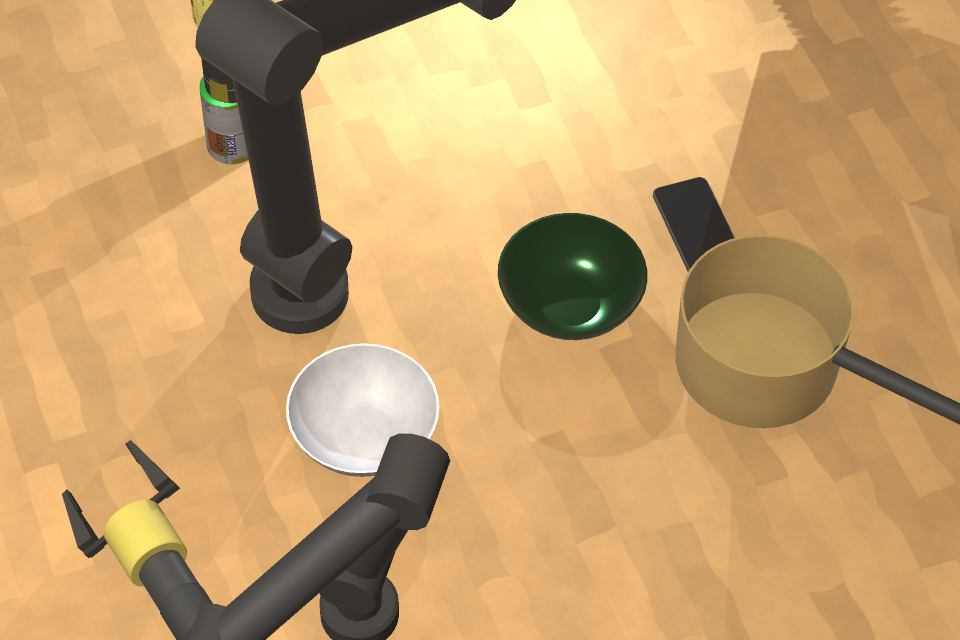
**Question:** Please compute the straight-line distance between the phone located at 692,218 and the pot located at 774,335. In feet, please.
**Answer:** 0.6

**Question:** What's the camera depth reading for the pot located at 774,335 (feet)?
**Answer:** 9.4

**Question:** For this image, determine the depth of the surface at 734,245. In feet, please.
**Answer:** 9.3

